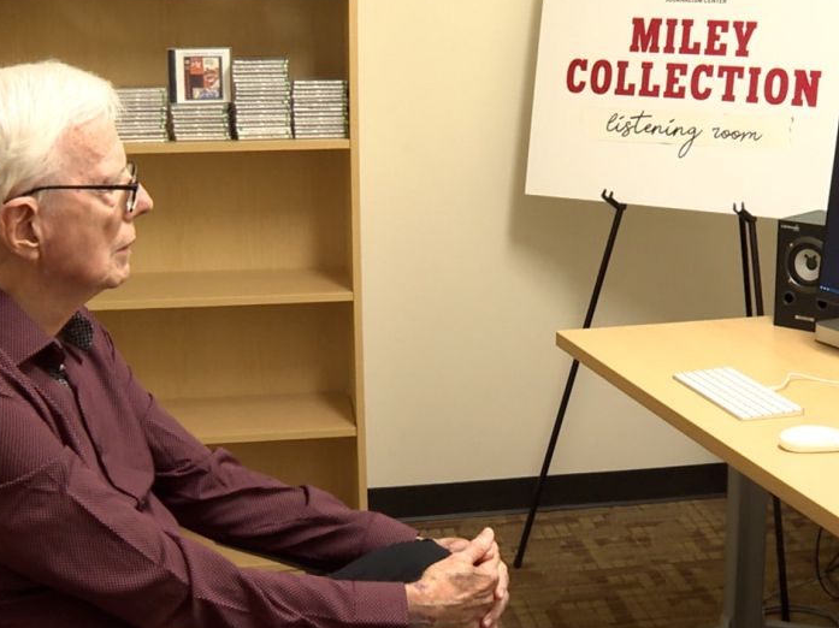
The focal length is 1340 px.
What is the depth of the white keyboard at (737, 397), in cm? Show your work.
Edge pixels: (674, 377), (801, 410)
Actual size ≈ 23.3 cm
Size in pixels = √((801 - 674)² + (410 - 377)²) = 131 px
Distance = focal length × actual size / size in pixels = 1340 × 23.3 / 131 = 238.3 cm
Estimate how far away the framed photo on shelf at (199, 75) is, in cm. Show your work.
Edge pixels: (169, 75), (231, 75)
Actual size ≈ 14.5 cm
Size in pixels = 231 - 169 = 62 px
Distance = focal length × actual size / size in pixels = 1340 × 14.5 / 62 = 313.4 cm
